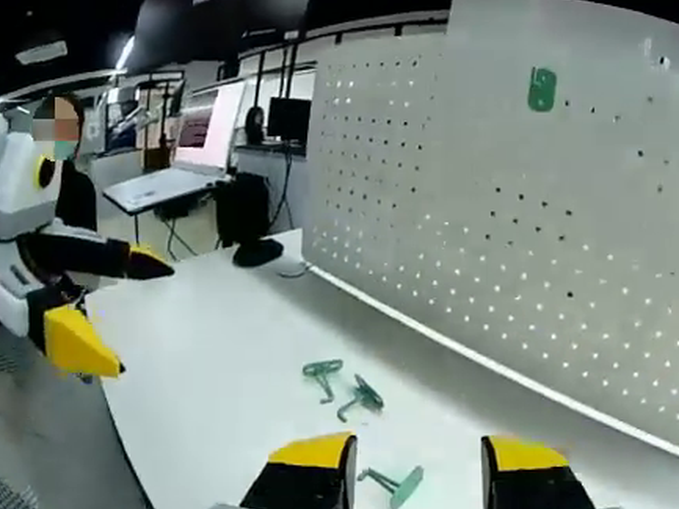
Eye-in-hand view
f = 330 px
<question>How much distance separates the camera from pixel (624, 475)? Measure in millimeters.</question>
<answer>172 millimetres.</answer>
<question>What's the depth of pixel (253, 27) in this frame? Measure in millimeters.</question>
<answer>559 millimetres.</answer>
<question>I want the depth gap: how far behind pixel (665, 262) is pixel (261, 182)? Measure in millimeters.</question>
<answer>2426 millimetres.</answer>
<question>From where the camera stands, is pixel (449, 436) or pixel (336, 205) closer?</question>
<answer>Pixel (449, 436).</answer>
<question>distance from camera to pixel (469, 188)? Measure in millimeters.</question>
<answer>324 millimetres.</answer>
